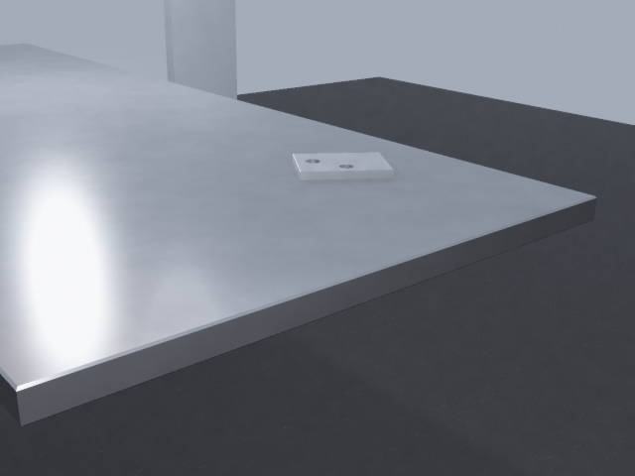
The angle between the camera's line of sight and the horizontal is 21°.
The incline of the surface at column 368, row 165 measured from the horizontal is 0°.
